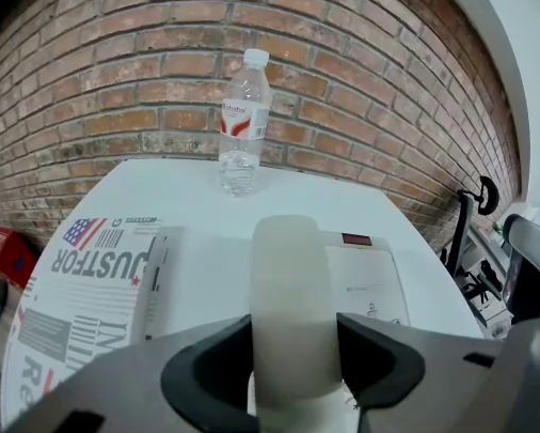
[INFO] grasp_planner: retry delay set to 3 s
Depth estimate for the point at 431,223, please. Answer in cm.
approx. 68.4 cm

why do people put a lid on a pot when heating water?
A lid traps heat and steam, so the water boils faster and uses less energy.

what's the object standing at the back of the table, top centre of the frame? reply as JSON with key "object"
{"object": "clear plastic bottle with a white cap"}

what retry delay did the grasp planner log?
The logged retry delay is 3 s.

Of the cream telephone handset near 291,287 and the point at 391,149, which is a longer way from the camera?
the point at 391,149

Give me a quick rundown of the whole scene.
A white table stands in front of a brick wall, with a plastic bottle at the back and a printed box or packet with a US flag on the left. In the foreground a gripper with black fingertips is around a long off-white object, with a white device behind it. Some dark equipment is partly visible on the right.

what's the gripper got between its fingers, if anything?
It has a long, rounded off-white object that looks like a phone handset.

